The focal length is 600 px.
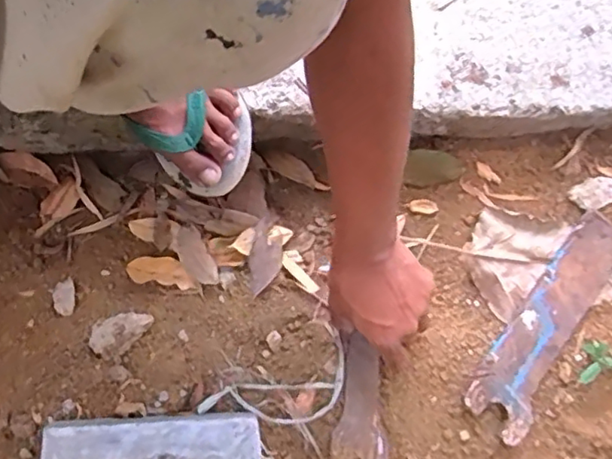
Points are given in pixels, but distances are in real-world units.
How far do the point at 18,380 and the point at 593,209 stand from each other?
62.2cm

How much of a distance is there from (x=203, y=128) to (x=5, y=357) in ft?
1.04

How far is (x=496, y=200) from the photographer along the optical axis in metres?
0.68

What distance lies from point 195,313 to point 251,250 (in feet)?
0.29

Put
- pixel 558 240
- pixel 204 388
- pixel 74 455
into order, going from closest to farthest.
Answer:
pixel 74 455
pixel 204 388
pixel 558 240

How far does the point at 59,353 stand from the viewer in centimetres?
60.7

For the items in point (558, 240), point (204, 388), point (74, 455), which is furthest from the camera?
point (558, 240)

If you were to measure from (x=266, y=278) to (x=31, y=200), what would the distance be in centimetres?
27.1

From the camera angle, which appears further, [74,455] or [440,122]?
[440,122]

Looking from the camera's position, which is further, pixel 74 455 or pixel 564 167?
pixel 564 167

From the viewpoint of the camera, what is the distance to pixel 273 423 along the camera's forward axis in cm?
61.8

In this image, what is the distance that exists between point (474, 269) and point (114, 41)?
0.55 m

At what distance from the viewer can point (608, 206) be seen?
0.69m

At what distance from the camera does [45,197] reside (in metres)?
0.63

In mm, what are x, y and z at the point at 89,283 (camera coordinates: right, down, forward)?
(-235, 57, 632)

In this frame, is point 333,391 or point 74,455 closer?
point 74,455

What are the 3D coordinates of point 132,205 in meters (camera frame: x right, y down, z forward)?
(-0.195, -0.027, 0.650)

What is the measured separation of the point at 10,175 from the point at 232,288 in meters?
0.28

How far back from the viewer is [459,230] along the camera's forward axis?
68.4 centimetres

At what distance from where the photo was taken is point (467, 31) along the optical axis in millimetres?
627

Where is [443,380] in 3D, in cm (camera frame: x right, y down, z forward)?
(13.1, 14.5, 65.0)

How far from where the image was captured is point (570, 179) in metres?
0.69

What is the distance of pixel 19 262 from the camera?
613mm
